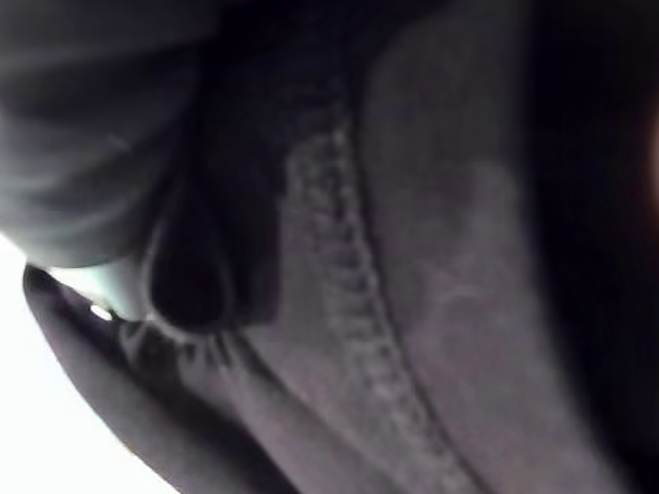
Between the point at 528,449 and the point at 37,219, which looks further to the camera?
the point at 528,449

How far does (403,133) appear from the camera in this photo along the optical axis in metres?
0.11

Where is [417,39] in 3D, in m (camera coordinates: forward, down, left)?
(0.099, -0.047, -0.020)

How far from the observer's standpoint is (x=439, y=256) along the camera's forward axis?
108mm

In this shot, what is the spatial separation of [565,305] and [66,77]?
0.12 meters

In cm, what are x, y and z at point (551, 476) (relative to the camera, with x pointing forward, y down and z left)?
(10.9, 5.8, -5.6)

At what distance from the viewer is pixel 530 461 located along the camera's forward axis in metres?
0.11

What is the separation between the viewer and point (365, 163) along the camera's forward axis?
4.28 inches

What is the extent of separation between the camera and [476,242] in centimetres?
10.3

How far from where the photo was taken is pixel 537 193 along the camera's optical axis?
0.304 ft

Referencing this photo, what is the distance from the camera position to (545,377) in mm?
102

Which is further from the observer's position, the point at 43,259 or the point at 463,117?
the point at 463,117

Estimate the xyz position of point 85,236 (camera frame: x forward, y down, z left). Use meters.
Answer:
(0.068, -0.002, 0.039)

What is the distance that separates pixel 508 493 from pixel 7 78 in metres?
0.16

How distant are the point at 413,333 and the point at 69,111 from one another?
96 millimetres

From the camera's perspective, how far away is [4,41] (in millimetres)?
80

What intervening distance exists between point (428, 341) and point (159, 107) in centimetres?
8.4

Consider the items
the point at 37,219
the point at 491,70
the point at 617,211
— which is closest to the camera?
the point at 37,219

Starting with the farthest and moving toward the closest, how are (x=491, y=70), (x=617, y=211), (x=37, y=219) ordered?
(x=617, y=211) → (x=491, y=70) → (x=37, y=219)

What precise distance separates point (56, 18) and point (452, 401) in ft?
0.41

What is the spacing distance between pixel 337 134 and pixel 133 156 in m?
0.06

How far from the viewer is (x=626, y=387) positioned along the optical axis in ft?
0.23

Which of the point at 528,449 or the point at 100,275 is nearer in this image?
the point at 100,275
